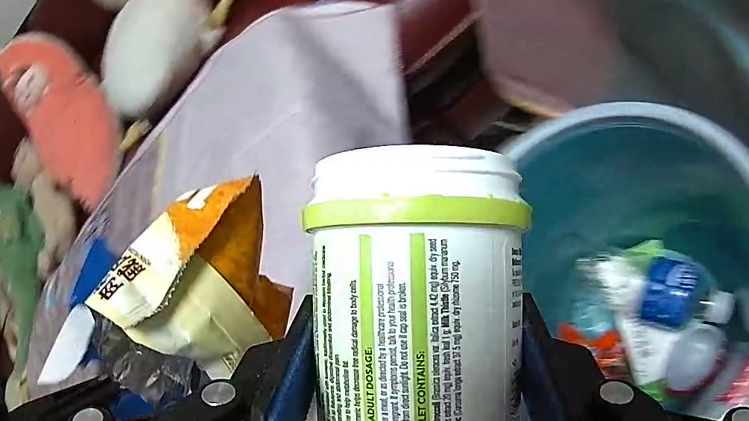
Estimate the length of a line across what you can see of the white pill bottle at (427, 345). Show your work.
True span ≈ 4.5 cm
Endpoints: (314, 345), (520, 345)
Span in pixels = 520 - 314 = 206 px
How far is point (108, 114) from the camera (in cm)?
90.7
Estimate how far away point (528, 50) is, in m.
0.400
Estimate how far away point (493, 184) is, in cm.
9.6
